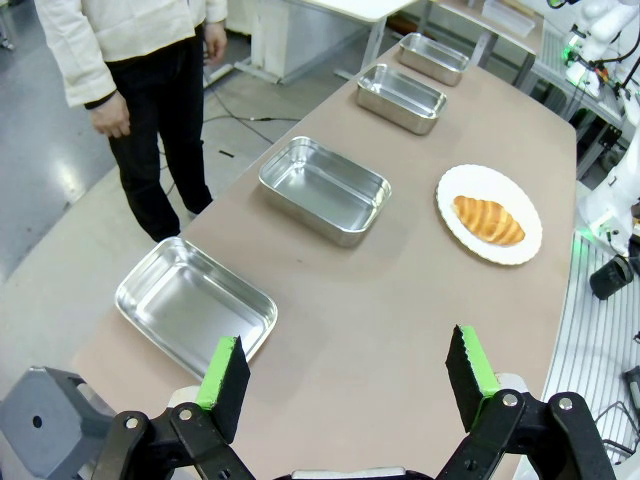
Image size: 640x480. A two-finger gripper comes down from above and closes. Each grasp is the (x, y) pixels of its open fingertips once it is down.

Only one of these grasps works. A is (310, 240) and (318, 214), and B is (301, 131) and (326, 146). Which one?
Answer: A

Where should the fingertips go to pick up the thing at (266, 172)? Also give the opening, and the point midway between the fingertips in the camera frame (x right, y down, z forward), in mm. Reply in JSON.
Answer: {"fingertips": [[362, 215], [382, 225]], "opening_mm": 34, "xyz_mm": [82, -39, 558]}

